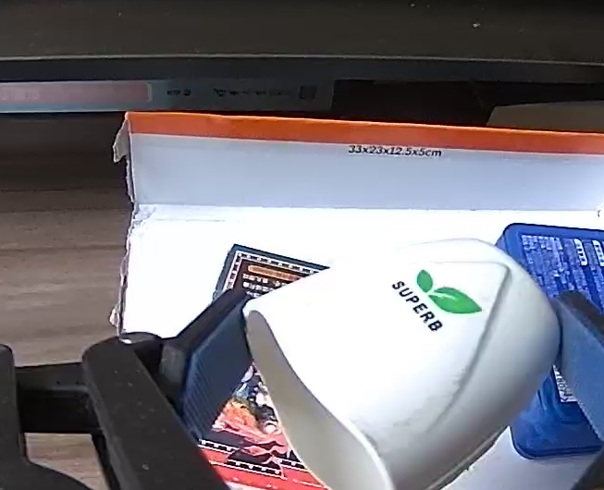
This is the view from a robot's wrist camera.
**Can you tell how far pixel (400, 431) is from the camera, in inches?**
4.3

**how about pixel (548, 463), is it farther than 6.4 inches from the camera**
yep

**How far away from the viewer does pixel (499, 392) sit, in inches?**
4.7

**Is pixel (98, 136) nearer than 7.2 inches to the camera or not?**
nope

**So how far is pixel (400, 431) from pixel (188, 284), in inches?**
6.7

